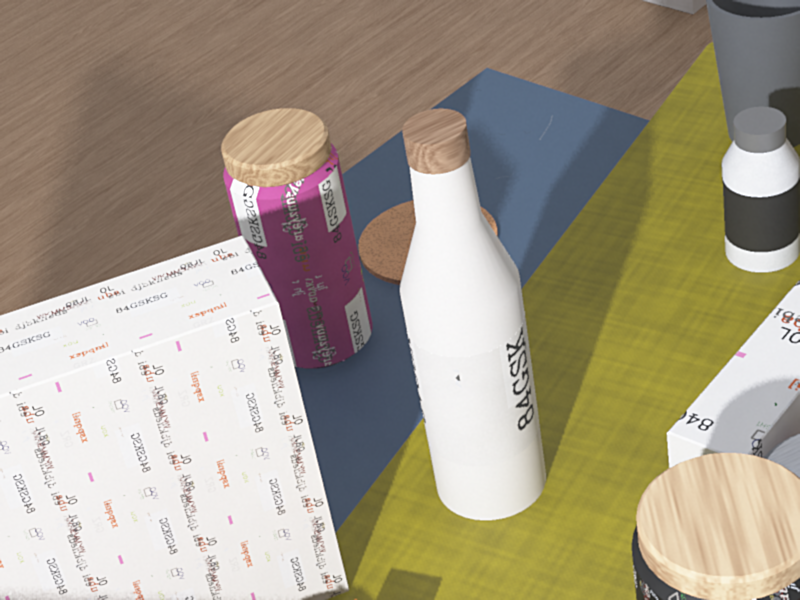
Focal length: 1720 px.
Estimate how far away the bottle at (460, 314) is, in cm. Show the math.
Physical size ≈ 5.8 cm
Endpoints: (406, 323), (522, 304)
Size in the image = √((522 - 406)² + (323 - 304)²) = 118 px
Distance = focal length × physical size / size in the image = 1720 × 5.8 / 118 = 84.5 cm
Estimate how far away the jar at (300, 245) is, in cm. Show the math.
Physical size ≈ 15.7 cm
Endpoints: (267, 111), (330, 365)
Size in the image = √((330 - 267)² + (365 - 111)²) = 262 px
Distance = focal length × physical size / size in the image = 1720 × 15.7 / 262 = 103.1 cm
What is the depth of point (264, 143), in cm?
96.5
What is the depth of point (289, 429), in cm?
81.9
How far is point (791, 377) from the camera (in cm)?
90.9
